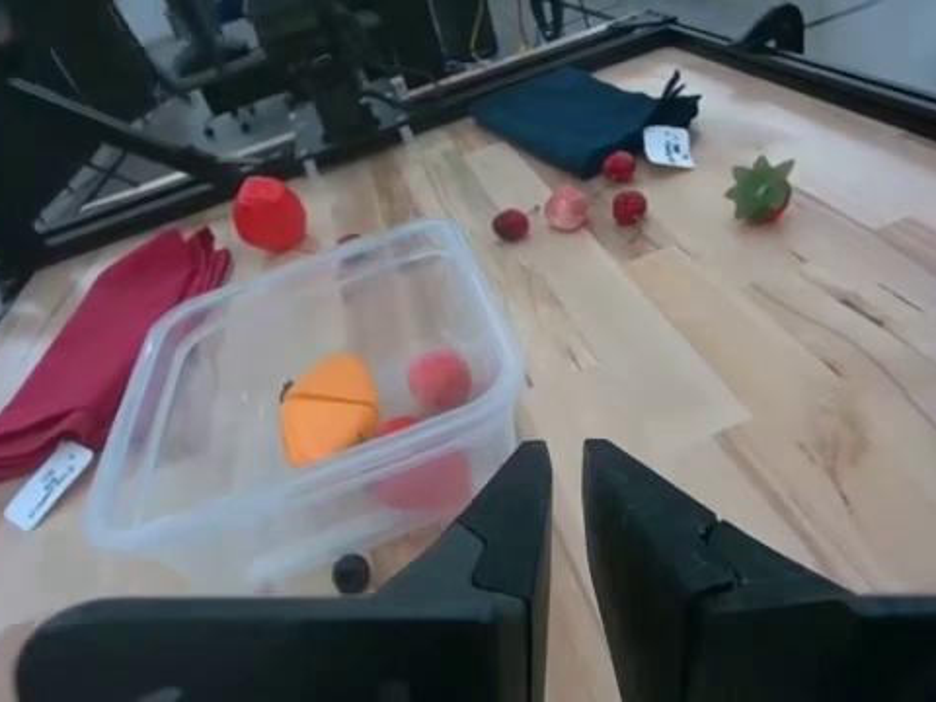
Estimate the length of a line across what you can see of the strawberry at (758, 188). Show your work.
Actual size ≈ 3.8 cm
Endpoints: (756, 223), (761, 157)
Apparent size = √((761 - 756)² + (223 - 157)²) = 66 px
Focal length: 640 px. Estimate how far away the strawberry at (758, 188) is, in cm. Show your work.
Depth = focal length × actual size / apparent size = 640 × 3.8 / 66 = 36.8 cm
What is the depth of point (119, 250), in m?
0.646
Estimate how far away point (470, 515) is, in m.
0.076
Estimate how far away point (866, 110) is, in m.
0.462
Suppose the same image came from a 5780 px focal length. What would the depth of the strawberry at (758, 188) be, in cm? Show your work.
Depth = focal length × actual size / apparent size = 5780 × 3.8 / 66 = 332.8 cm
